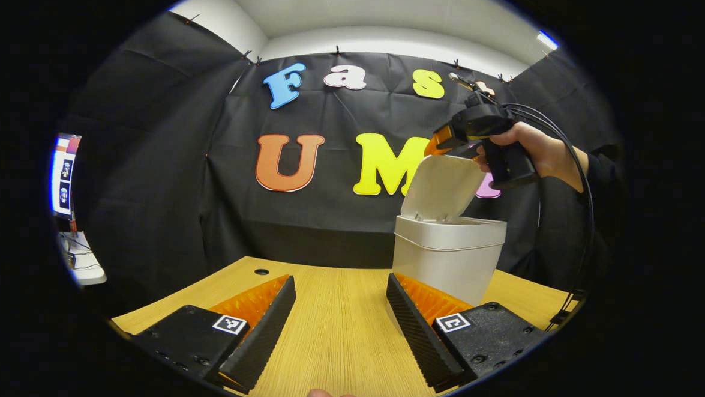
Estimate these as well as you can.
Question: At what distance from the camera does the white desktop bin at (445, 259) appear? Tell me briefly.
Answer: Approximately 9.9 inches.

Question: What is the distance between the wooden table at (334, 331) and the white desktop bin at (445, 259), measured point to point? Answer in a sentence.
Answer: It's about 11.1 inches.

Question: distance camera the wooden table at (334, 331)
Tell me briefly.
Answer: 12.2 inches or so.

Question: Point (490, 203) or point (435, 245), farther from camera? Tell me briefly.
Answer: Looks like point (490, 203).

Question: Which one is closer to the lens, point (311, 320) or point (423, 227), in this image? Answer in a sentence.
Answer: The nearer one is point (423, 227).

